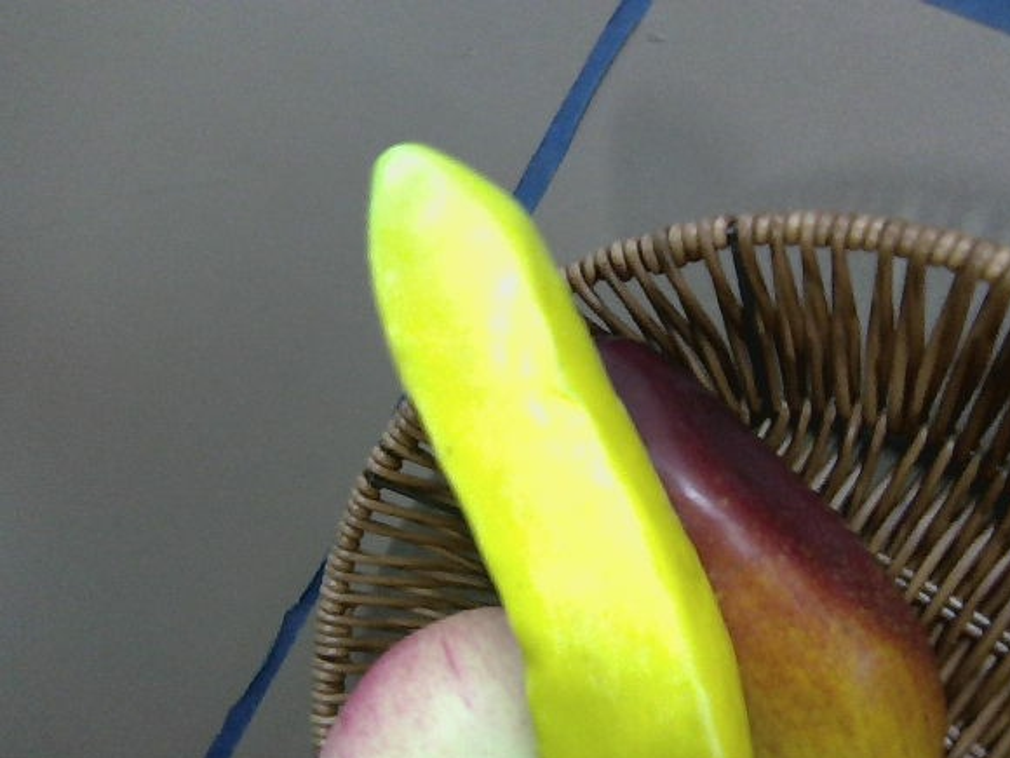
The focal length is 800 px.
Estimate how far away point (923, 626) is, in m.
0.179
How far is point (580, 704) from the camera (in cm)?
12.3
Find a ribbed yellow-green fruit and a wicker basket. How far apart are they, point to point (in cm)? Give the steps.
Ribbed yellow-green fruit: pixel (601, 582), depth ≈ 12.2 cm
Wicker basket: pixel (927, 370), depth ≈ 16.9 cm
Difference in the image plane ≈ 7.9 cm
Depth difference = 16.9 - 12.2 = 4.7 cm
Distance = √(difference in the image plane² + depth difference²) = √(7.9² + 4.7²) = 9.2 cm
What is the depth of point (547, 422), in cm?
12.8
